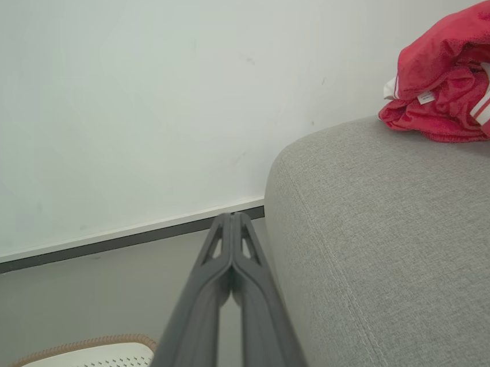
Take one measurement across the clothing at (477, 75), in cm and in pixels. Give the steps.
Actual size ≈ 13.4 cm
Edge pixels: (470, 141), (485, 1)
Size in pixels = √((485 - 470)² + (141 - 1)²) = 141 px
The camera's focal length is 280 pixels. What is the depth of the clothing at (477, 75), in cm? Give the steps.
Distance from the camera = focal length × actual size / size in pixels = 280 × 13.4 / 141 = 26.6 cm
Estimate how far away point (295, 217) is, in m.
0.345
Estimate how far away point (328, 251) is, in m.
0.274
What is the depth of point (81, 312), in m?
0.699
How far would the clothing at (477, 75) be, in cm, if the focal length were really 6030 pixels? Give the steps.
Distance from the camera = focal length × actual size / size in pixels = 6030 × 13.4 / 141 = 573.1 cm
